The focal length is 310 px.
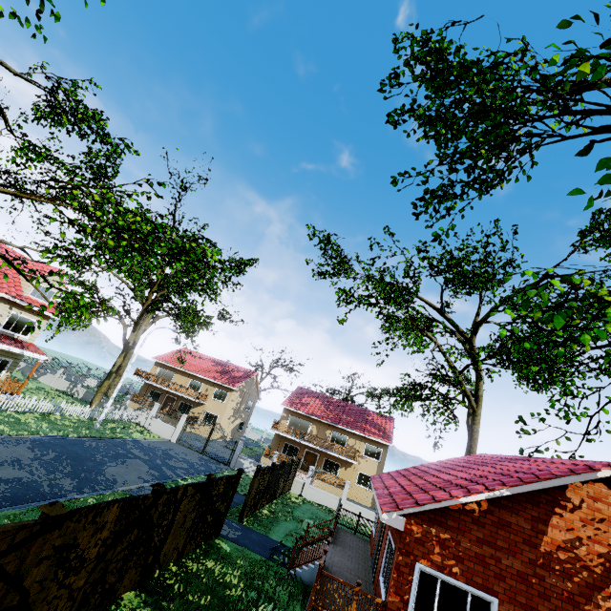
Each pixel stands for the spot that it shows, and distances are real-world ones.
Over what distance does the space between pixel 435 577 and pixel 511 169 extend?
10.1 m

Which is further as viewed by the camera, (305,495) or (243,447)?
(243,447)

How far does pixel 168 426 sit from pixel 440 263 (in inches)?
1203

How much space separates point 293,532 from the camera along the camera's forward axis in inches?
632

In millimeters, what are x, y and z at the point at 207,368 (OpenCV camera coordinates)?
(-13874, 9001, 43312)

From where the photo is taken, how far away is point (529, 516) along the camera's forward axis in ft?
27.2

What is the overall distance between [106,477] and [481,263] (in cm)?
3248

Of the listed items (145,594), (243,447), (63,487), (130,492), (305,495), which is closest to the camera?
(145,594)

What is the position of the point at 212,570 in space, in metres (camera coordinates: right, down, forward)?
(-3.05, 8.67, 10.00)

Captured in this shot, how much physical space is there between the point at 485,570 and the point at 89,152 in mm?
31194

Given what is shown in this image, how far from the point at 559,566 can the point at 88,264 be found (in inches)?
1721

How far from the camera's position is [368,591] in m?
10.7

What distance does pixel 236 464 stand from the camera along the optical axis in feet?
88.3

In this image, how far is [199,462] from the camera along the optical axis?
24375 millimetres

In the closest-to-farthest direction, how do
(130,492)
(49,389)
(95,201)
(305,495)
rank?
(95,201) < (130,492) < (305,495) < (49,389)

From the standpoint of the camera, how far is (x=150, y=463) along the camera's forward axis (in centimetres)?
1953

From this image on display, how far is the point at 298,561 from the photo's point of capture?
41.2 feet

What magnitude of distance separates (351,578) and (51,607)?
957cm

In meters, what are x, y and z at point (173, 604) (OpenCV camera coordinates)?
(-3.38, 7.66, 7.82)

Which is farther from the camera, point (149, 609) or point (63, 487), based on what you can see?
point (63, 487)

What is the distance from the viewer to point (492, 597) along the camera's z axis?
7758mm

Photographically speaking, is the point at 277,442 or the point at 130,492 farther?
the point at 277,442

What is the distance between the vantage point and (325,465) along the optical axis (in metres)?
34.8
